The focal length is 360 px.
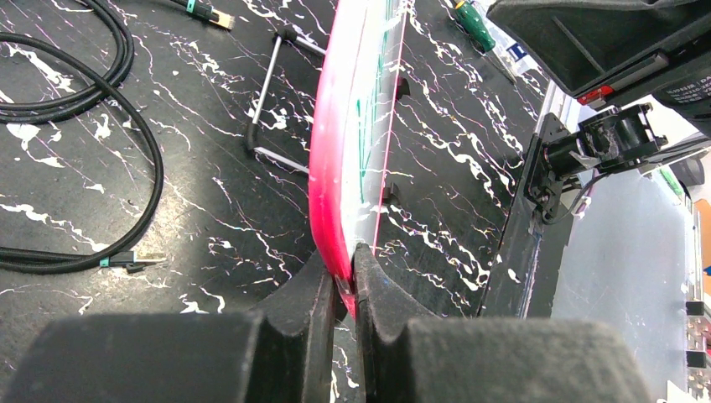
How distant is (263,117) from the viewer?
0.35 metres

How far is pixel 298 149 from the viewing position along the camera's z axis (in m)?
0.36

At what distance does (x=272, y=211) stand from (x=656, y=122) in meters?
0.49

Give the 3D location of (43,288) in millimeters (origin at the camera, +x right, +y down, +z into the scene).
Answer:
(-204, 56, 239)

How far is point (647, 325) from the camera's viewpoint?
2.083 feet

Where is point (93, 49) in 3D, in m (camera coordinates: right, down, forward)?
(-0.208, -0.127, 0.290)

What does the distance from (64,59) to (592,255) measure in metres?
0.73

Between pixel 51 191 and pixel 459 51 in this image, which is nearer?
pixel 51 191

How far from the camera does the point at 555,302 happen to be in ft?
1.69

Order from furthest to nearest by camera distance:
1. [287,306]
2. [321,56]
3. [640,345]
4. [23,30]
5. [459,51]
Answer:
1. [640,345]
2. [459,51]
3. [321,56]
4. [23,30]
5. [287,306]

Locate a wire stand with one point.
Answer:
[267,82]

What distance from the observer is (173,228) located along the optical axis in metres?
0.29

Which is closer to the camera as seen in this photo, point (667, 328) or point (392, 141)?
point (392, 141)

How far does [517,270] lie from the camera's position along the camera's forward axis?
490mm

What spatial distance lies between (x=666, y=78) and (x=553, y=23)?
71 mm

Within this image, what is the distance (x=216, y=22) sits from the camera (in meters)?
0.35

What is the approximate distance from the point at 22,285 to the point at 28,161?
86 millimetres

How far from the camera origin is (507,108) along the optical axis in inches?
22.89
